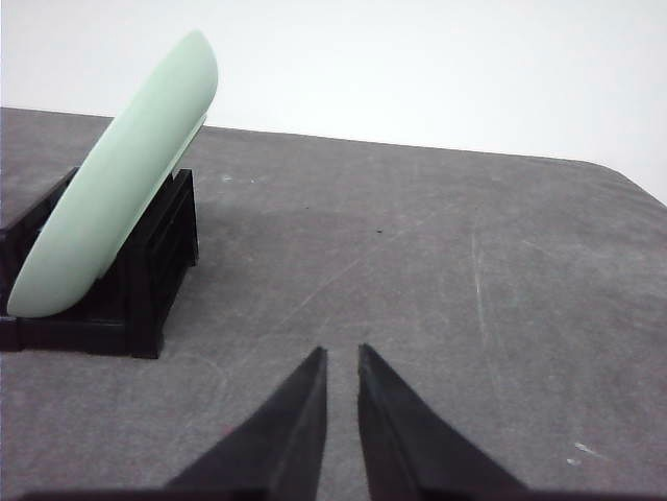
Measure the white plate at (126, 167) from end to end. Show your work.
Real size ≈ 17.3 cm
Opposite edges: (29, 316), (207, 43)
Size in pixels = √((207 − 29)² + (316 − 43)²) = 326 px
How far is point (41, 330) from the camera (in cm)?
27.9
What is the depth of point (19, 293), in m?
0.223
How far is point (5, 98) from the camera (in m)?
0.673
